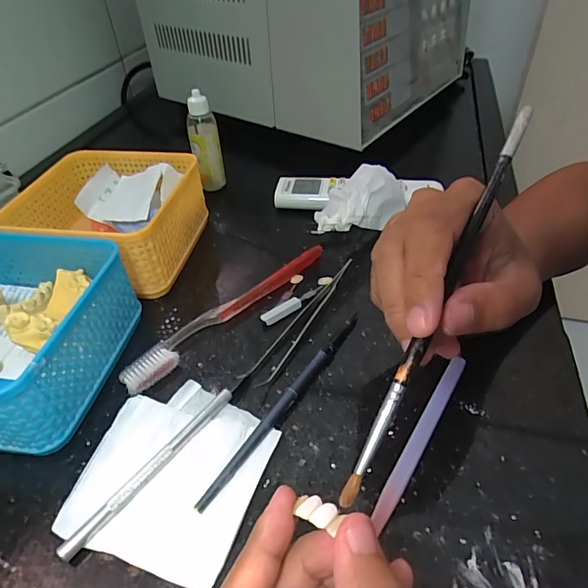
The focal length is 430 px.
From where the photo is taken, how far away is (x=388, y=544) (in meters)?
0.21

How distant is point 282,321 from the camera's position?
0.32m

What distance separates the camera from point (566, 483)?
0.23 m

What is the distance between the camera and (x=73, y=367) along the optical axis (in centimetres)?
25.4

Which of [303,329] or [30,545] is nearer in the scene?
[30,545]

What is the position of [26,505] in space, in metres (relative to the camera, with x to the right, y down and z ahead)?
(-0.144, 0.114, 0.231)

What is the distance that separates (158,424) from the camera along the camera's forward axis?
254mm

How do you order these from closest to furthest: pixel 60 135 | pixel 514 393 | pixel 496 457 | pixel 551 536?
pixel 551 536 < pixel 496 457 < pixel 514 393 < pixel 60 135

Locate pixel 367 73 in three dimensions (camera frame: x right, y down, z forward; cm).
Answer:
(8.3, -25.1, 48.9)

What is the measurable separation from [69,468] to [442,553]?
0.20 meters

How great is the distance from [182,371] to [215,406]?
44mm

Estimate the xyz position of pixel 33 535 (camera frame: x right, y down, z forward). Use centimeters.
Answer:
(-13.3, 12.4, 22.0)

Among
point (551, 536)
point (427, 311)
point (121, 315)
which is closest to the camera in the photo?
point (427, 311)

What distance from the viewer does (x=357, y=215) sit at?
1.262 feet

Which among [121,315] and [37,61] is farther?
[37,61]

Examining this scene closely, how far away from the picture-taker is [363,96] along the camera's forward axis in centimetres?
49.1

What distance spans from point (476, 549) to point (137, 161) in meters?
0.39

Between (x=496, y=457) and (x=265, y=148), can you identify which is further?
(x=265, y=148)

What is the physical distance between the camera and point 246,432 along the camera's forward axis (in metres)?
0.25

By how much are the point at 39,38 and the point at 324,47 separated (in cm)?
60.1

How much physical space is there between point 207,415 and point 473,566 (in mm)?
158

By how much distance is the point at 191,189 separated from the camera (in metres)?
0.38

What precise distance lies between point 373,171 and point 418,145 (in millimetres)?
291
